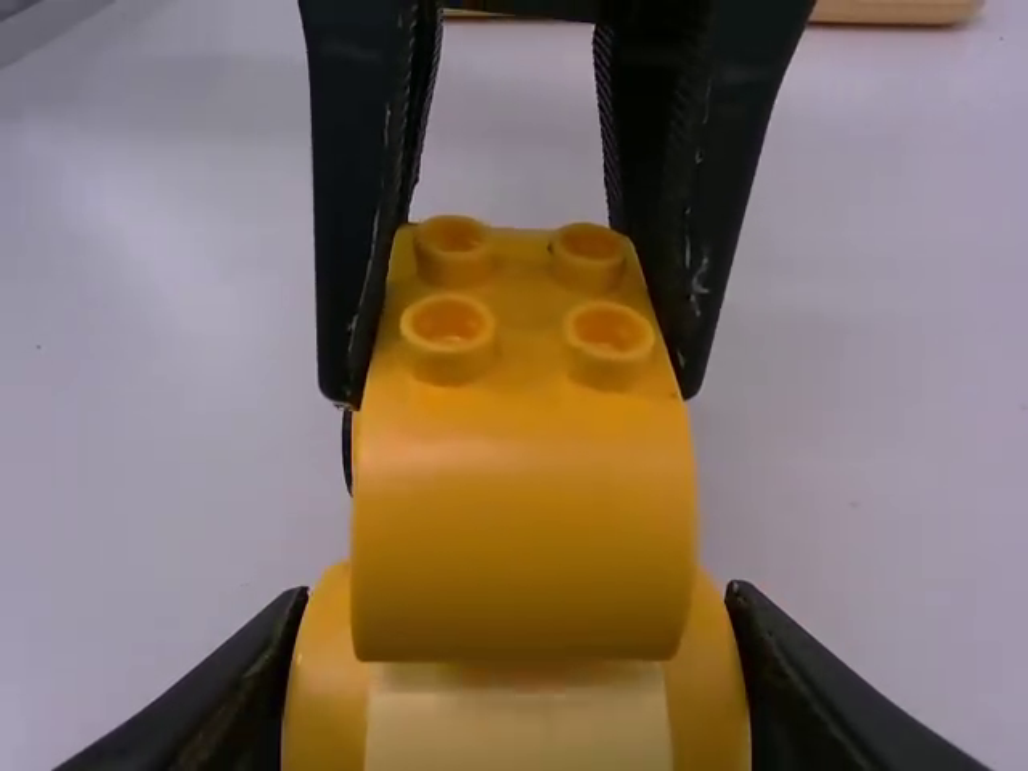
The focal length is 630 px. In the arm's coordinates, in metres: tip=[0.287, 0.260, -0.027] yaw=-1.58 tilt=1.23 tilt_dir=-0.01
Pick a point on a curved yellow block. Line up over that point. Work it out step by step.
Curved yellow block: at (521, 537)
Where the gripper would land: (520, 623)
Error right in the image ≈ -0.001 m
Error up in the image ≈ -0.010 m (measured parallel to the ground, though from here the point appears above the landing spot)
Image right, in the arm's axes = (cos(yaw), sin(yaw)) = (cos(-1.58), sin(-1.58)) = (-0.009, -1.000)
Image up, in the arm's axes = (-sin(yaw), cos(yaw)) = (1.000, -0.009)
Move = error right × image right + error up × image up = -0.001 × (-0.009, -1.000) + (-0.010) × (1.000, -0.009) = (-0.010, 0.001) m
Target = tip + move = (0.287, 0.260) + (-0.010, 0.001) = (0.277, 0.261) m
Distance to move = √((-0.010)² + 0.001²) = 0.010 m
Lined up before the move (within 0.02 m)? 0.010 < 0.02, so yes
